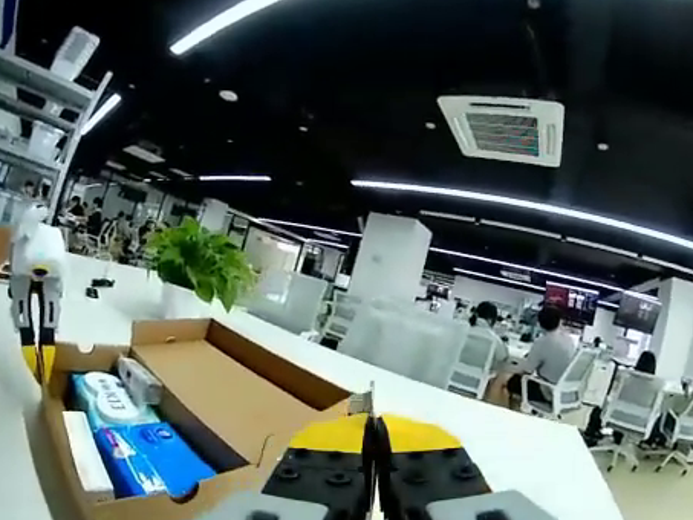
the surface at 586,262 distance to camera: 425 cm
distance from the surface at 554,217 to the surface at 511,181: 122 cm
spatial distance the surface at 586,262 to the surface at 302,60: 505 cm
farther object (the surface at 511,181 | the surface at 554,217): the surface at 554,217
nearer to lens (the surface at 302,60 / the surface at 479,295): the surface at 302,60
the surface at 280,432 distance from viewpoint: 30 cm
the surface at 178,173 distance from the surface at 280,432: 576 cm
